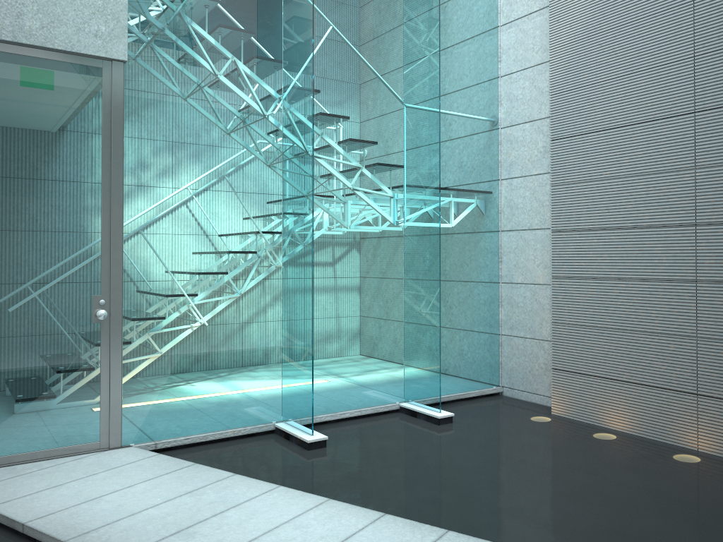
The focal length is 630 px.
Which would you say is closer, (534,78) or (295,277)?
(295,277)

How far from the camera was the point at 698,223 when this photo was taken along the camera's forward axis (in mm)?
3436

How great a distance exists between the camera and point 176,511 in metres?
2.46

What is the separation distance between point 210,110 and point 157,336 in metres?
1.32

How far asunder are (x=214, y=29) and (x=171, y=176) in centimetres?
90

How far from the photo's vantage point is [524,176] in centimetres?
470

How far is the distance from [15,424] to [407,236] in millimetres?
2557

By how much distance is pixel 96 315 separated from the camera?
324 centimetres

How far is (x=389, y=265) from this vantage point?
430cm

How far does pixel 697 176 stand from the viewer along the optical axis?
3.44 meters

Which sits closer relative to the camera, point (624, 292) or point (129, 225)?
point (129, 225)

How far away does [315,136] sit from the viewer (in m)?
3.98

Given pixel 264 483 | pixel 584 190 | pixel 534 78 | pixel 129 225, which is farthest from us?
pixel 534 78

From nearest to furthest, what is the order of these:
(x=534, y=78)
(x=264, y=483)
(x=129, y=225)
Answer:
(x=264, y=483) → (x=129, y=225) → (x=534, y=78)

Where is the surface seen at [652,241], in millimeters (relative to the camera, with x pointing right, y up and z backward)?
(1703, 49, -3658)

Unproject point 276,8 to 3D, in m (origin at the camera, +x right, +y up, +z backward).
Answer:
(-0.52, 1.48, -3.84)

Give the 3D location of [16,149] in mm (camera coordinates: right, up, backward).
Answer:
(-1683, 489, -3054)

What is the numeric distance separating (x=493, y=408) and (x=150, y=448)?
230cm

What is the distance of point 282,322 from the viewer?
3.83 m

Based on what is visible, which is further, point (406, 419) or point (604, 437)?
point (406, 419)

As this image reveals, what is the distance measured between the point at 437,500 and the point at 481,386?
6.97 feet

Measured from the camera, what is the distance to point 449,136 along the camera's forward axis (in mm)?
4615

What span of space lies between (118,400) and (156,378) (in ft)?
0.72
